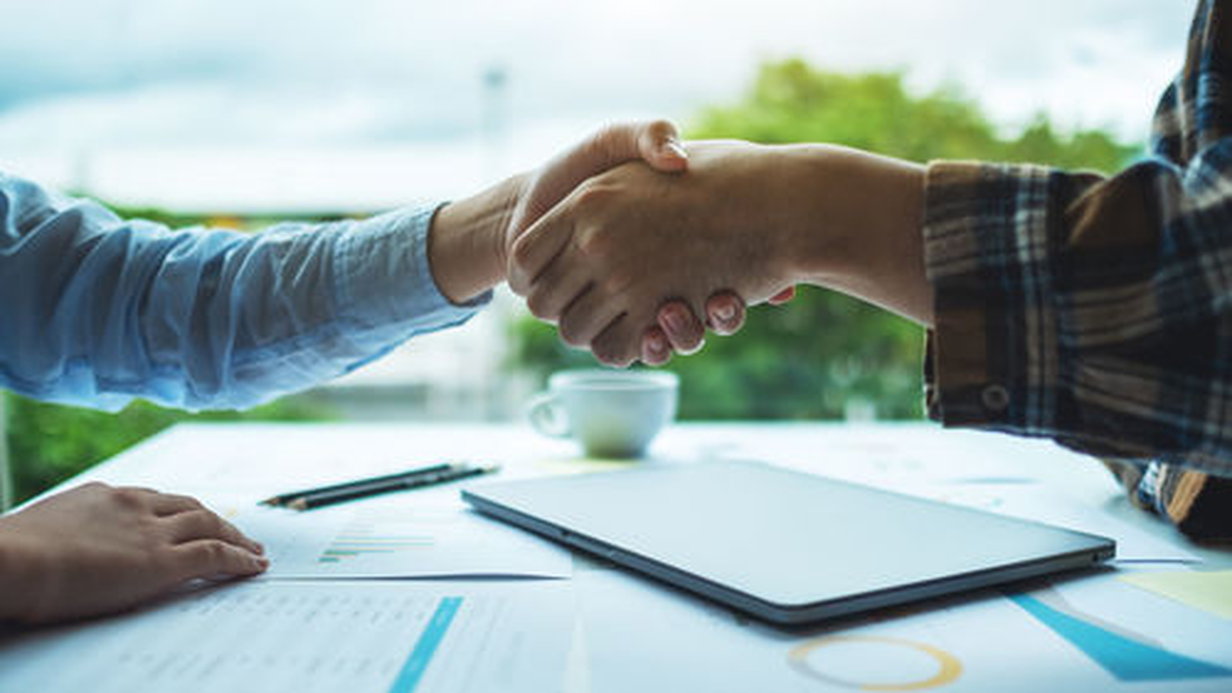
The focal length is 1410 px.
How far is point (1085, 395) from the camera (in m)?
0.638
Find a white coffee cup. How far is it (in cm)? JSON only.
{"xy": [607, 408], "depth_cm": 94.6}
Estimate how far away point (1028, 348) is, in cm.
64.6
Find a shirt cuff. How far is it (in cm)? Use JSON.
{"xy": [989, 297], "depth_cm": 65.2}
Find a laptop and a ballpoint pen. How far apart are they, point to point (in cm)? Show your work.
Laptop: at (784, 536), depth ≈ 67.7 cm
Ballpoint pen: at (378, 484), depth ≈ 83.7 cm
Gap across the image ≈ 22.2 cm
Depth gap = 83.7 - 67.7 = 16.0 cm
Distance = √(gap across the image² + depth gap²) = √(22.2² + 16.0²) = 27.4 cm
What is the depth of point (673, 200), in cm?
80.1
